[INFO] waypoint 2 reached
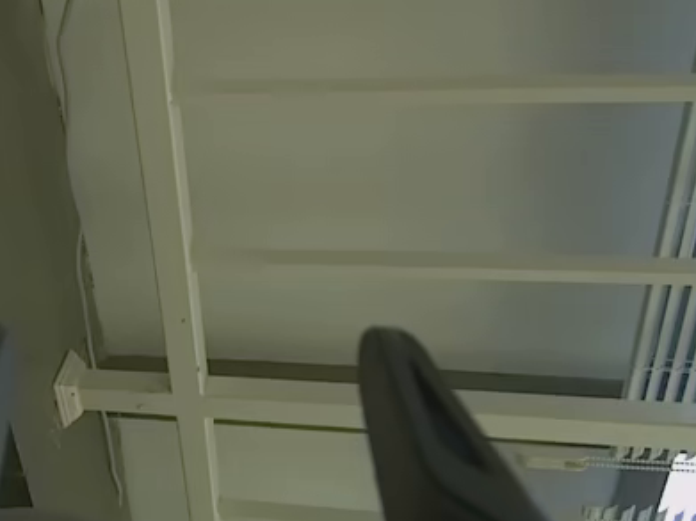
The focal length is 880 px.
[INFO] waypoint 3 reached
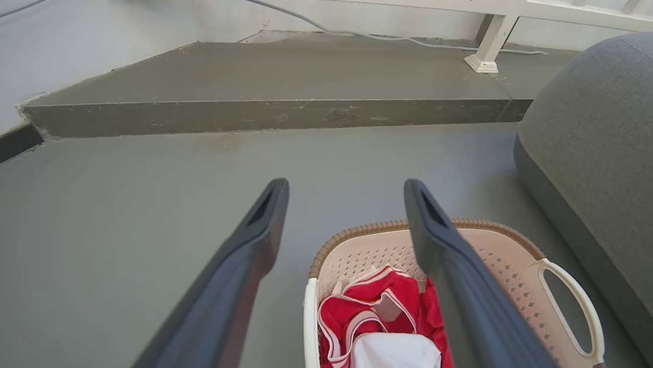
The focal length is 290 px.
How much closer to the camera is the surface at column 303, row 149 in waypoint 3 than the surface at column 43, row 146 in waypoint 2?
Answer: 37.6 centimetres
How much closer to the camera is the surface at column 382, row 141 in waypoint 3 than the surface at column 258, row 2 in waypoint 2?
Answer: 38.2 centimetres
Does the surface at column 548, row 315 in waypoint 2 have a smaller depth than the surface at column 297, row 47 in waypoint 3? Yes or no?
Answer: no
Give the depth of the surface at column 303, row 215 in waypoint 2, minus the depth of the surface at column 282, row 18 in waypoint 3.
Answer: 35.8 centimetres
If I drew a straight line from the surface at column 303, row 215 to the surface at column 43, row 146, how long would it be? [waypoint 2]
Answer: 33.6 centimetres
